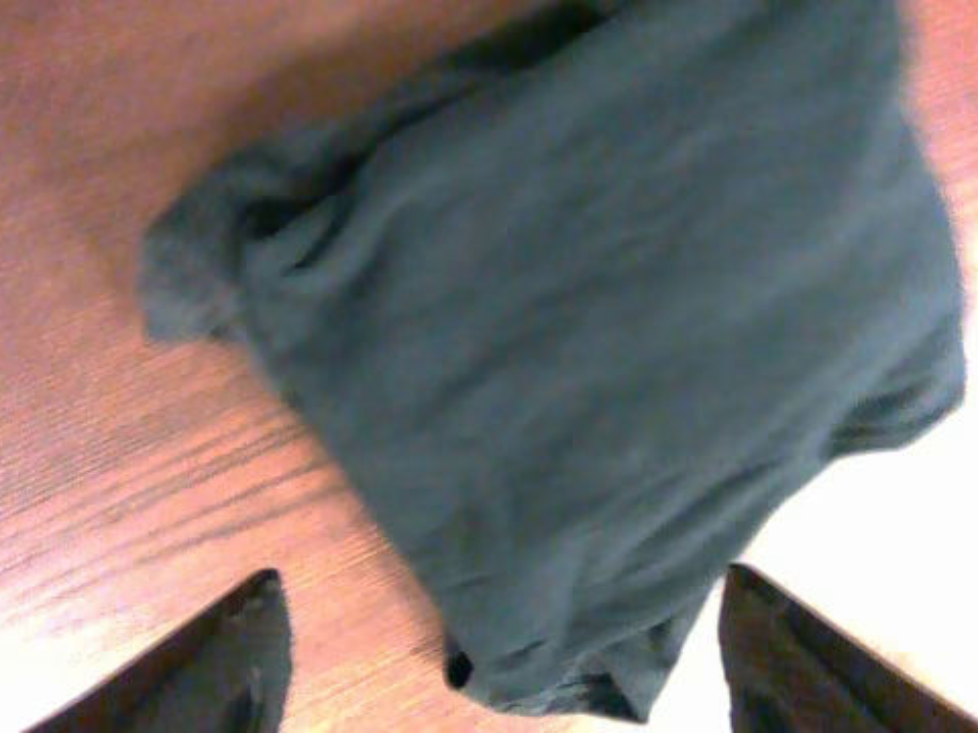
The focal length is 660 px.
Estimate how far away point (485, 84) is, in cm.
17.3
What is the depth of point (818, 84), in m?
0.185
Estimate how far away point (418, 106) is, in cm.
17.3
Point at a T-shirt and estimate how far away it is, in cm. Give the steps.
Location: (591, 349)
Edge pixels: (364, 500), (903, 37)
Size in the image = √((903 - 364)² + (500 - 37)²) = 711 px
True size ≈ 20.5 cm
Depth = focal length × true size / size in the image = 660 × 20.5 / 711 = 19.0 cm
